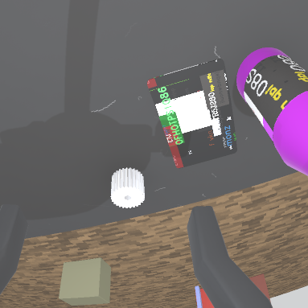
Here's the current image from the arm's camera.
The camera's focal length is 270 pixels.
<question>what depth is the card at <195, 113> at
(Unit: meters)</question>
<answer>Its depth is about 0.190 m.</answer>
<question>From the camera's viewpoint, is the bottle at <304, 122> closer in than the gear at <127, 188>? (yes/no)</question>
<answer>Yes</answer>
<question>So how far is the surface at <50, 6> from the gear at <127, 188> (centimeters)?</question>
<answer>I get 14.3 cm.</answer>
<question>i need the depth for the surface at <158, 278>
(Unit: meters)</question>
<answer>I'd say 2.462 m.</answer>
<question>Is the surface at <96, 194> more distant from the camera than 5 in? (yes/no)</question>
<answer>Yes</answer>
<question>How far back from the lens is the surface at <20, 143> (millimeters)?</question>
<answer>About 195 mm.</answer>
